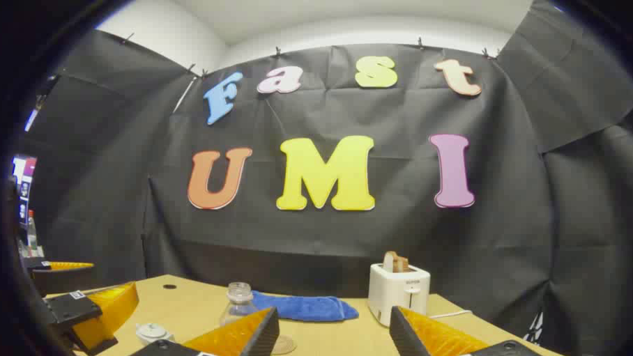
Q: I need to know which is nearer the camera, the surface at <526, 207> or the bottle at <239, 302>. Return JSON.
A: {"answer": "bottle at <239, 302>"}
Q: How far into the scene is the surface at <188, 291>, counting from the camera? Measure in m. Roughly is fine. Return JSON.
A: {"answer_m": 0.62}
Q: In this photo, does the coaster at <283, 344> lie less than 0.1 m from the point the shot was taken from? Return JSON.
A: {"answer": false}
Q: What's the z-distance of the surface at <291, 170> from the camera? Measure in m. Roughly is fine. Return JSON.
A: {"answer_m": 0.85}
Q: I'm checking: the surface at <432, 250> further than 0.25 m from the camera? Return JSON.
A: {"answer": true}
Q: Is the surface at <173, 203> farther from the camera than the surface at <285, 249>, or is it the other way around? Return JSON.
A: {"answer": "surface at <173, 203>"}
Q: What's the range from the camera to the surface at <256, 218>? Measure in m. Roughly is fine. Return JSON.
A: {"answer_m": 0.80}
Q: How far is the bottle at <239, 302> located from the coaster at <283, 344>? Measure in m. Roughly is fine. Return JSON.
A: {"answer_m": 0.27}
